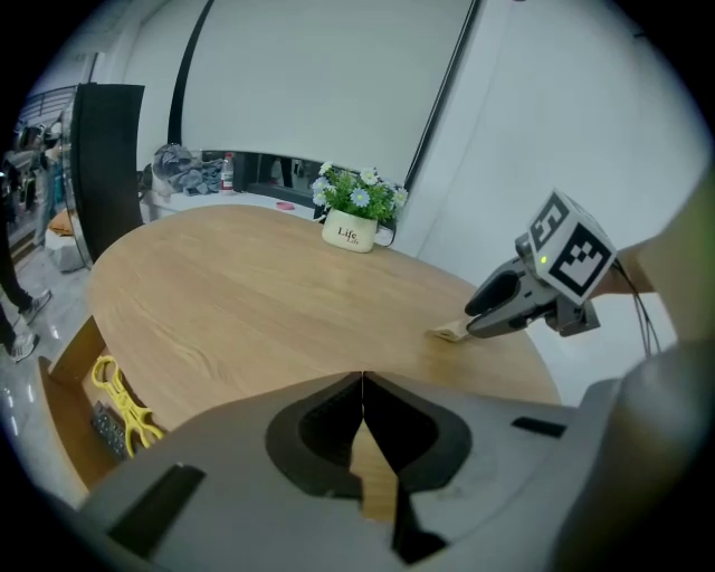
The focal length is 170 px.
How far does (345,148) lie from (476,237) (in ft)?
1.980

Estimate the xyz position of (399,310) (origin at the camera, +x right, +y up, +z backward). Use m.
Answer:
(0.062, -0.034, -0.251)

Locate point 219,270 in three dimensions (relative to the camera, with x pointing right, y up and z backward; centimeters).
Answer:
(-19.9, 2.4, -20.1)

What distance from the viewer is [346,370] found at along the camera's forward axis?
0.152m

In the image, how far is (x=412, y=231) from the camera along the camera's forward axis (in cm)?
55.5

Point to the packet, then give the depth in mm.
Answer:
(448,332), 213 mm

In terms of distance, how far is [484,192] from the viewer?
43.5cm

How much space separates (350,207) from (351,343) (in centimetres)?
26.2

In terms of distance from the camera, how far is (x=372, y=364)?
0.164 m

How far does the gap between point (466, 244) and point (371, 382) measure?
0.627m

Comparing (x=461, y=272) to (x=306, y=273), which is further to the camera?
(x=461, y=272)

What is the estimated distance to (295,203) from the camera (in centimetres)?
84.0

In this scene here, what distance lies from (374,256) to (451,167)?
0.394 m

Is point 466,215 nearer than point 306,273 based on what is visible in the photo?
No

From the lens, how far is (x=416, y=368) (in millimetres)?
174

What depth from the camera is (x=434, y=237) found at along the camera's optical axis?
21.79 inches

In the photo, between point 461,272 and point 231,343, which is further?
point 461,272

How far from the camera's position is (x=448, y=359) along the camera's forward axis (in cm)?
19.7
